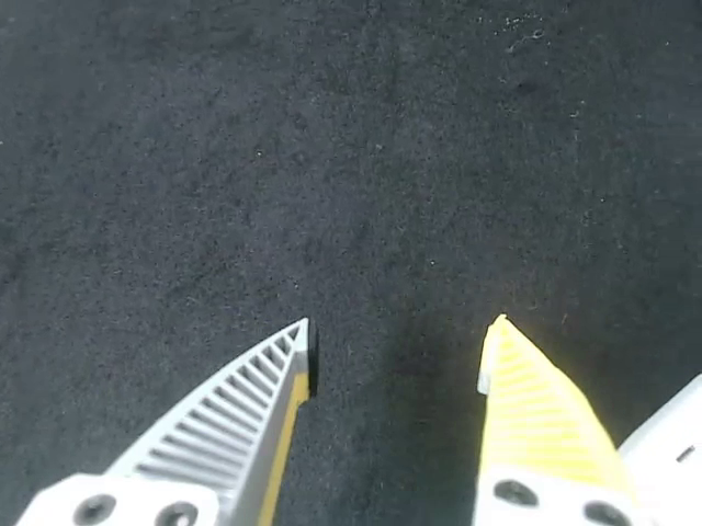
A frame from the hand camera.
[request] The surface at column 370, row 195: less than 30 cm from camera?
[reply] Yep.
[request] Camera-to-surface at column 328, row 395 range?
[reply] 16.3 cm.
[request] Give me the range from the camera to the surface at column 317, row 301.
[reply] 17.2 cm.
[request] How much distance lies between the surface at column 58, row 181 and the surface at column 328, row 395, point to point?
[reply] 13.4 cm.
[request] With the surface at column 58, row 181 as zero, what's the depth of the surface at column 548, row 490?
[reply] -12.5 cm.
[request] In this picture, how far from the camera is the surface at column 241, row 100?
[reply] 19.6 cm.
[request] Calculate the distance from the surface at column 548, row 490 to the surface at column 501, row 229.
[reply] 11.2 cm.
